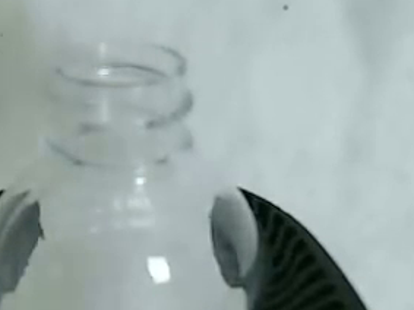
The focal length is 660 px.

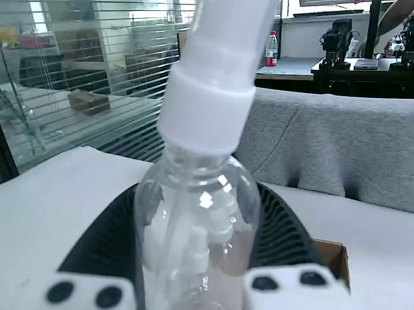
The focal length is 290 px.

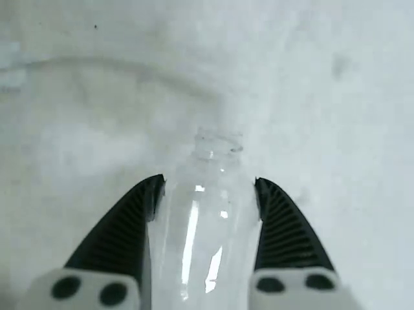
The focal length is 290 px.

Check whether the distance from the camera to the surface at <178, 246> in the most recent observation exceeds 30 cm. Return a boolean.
false
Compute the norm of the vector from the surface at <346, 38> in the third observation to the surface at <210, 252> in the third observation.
about 13.6 cm
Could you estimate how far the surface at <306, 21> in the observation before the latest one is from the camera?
about 214.2 cm
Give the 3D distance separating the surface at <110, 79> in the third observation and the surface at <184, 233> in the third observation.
about 9.4 cm
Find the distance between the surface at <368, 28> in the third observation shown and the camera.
about 13.6 cm
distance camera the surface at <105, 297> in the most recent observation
about 7.2 cm
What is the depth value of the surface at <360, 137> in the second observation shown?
about 45.4 cm
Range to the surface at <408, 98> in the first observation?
about 17.8 cm
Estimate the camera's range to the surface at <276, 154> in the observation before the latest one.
about 51.3 cm
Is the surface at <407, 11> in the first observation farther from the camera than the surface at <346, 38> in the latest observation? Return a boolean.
true
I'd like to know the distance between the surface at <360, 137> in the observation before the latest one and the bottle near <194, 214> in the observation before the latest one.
about 42.7 cm
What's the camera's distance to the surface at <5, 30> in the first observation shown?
about 15.7 cm
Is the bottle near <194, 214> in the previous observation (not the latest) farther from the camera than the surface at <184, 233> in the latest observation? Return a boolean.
false
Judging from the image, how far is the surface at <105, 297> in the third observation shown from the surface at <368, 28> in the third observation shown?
about 15.0 cm
